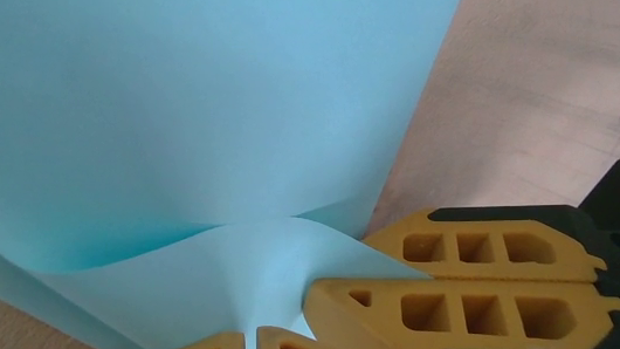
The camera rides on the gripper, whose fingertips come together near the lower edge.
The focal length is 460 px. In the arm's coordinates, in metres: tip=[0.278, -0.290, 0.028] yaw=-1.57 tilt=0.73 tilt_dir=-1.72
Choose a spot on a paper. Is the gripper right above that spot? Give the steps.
Paper: at (225, 79)
Where the gripper would land: (229, 331)
Gap right in the image ≈ 0.003 m
Gap up in the image ≈ 0.054 m
Image right, in the arm's axes = (cos(yaw), sin(yaw)) = (cos(-1.57), sin(-1.57)) = (0.001, -1.000)
Image up, in the arm's axes = (-sin(yaw), cos(yaw)) = (1.000, 0.001)
Move = gap right × image right + gap up × image up = 0.003 × (0.001, -1.000) + 0.054 × (1.000, 0.001) = (0.054, -0.003) m
New position = tip + move = (0.278, -0.290) + (0.054, -0.003) = (0.332, -0.293) m
Distance to move = √(0.054² + (-0.003)²) = 0.054 m
Lined up (within 0.02 m)? 0.054 ≥ 0.02, so no
